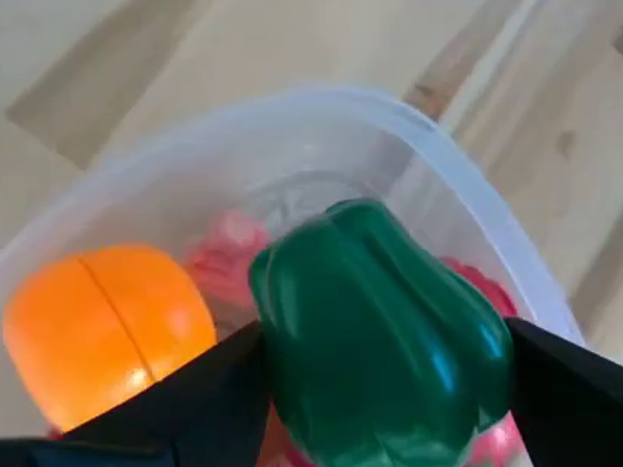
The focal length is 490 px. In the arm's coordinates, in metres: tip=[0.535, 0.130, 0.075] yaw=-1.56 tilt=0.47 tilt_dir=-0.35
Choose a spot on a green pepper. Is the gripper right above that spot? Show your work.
Green pepper: at (389, 336)
Spot straight below the gripper: (394, 339)
Error right in the picture ≈ -0.009 m
Error up in the picture ≈ 0.003 m
Picture right, in the arm's axes = (cos(yaw), sin(yaw)) = (cos(-1.56), sin(-1.56)) = (0.011, -1.000)
Picture up, in the arm's axes = (-sin(yaw), cos(yaw)) = (1.000, 0.011)
Move = error right * picture right + error up * picture up = -0.009 * (0.011, -1.000) + 0.003 * (1.000, 0.011) = (0.003, 0.009) m
New position = tip + move = (0.535, 0.130) + (0.003, 0.009) = (0.538, 0.139) m
Distance to move = sqrt(0.003^2 + 0.009^2) = 0.009 m
Lined up (within 0.02 m)? 0.009 < 0.02, so yes
